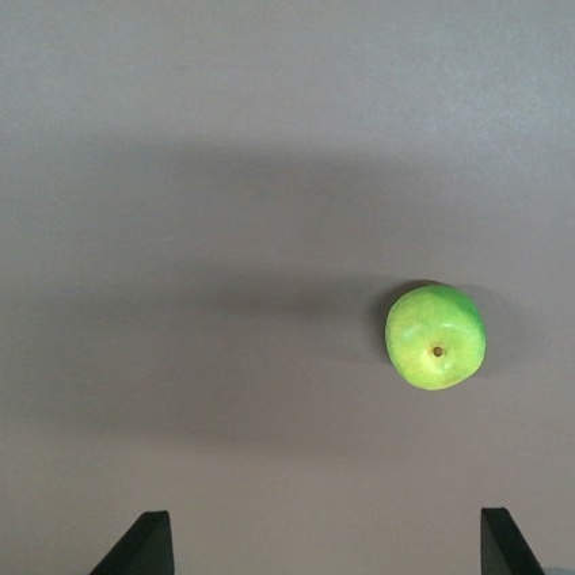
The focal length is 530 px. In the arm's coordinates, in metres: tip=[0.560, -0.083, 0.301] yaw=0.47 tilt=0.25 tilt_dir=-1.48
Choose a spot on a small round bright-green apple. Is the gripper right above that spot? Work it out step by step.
Small round bright-green apple: at (434, 328)
Spot straight below the gripper: (377, 277)
Error right in the picture ≈ 0.046 m
Error up in the picture ≈ -0.022 m
Picture right, in the arm's axes = (cos(yaw), sin(yaw)) = (cos(0.47), sin(0.47)) = (0.892, 0.453)
Picture up, in the arm's axes = (-sin(yaw), cos(yaw)) = (-0.453, 0.892)
Move = error right × picture right + error up × picture up = 0.046 × (0.892, 0.453) + (-0.022) × (-0.453, 0.892) = (0.051, 0.001) m
Target = tip + move = (0.560, -0.083) + (0.051, 0.001) = (0.611, -0.082) m
Length of the move = √(0.051² + 0.001²) = 0.051 m
Lined up (within 0.02 m)? 0.051 ≥ 0.02, so no
